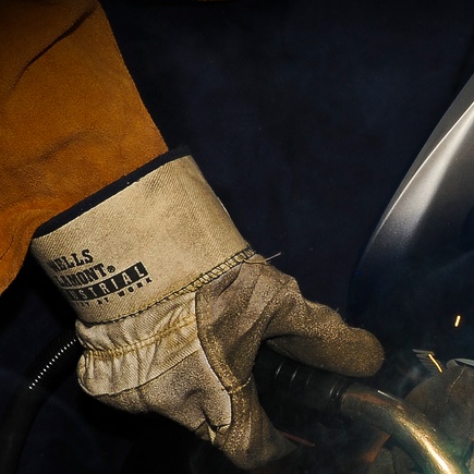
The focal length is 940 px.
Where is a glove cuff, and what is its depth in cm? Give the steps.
Position in the image: (140, 242)
Edge pixels: (48, 275), (225, 209)
Size in pixels = √((225 - 48)² + (275 - 209)²) = 189 px
Actual size ≈ 11.6 cm
Depth = focal length × actual size / size in pixels = 940 × 11.6 / 189 = 57.7 cm
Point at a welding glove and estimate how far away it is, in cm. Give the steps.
Position in the image: (187, 311)
Edge pixels: (70, 213), (289, 441)
Size in pixels = √((289 - 70)² + (441 - 213)²) = 316 px
Actual size ≈ 20.1 cm
Depth = focal length × actual size / size in pixels = 940 × 20.1 / 316 = 59.8 cm
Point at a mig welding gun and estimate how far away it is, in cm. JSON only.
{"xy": [435, 468], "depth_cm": 56.9}
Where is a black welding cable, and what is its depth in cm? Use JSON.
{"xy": [8, 470], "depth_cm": 68.8}
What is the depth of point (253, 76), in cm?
71.9
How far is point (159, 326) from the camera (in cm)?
59.3
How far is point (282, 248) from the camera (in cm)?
76.8
